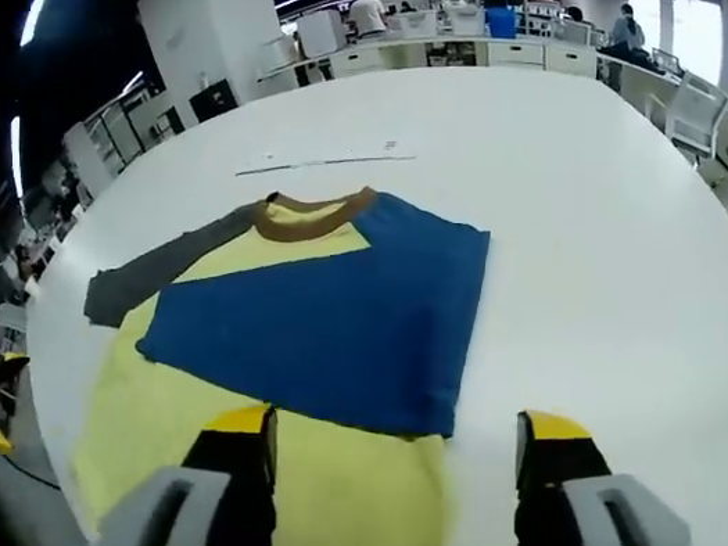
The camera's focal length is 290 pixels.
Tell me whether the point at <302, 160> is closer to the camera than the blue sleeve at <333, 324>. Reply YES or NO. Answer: NO.
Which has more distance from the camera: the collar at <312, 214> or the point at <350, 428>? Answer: The collar at <312, 214>.
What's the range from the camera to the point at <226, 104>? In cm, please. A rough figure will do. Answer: 207 cm.
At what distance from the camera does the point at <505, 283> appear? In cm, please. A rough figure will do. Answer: 18 cm.
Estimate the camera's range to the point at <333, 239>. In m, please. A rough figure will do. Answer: 0.25 m.
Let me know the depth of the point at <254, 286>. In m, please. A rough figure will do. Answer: 0.23 m.
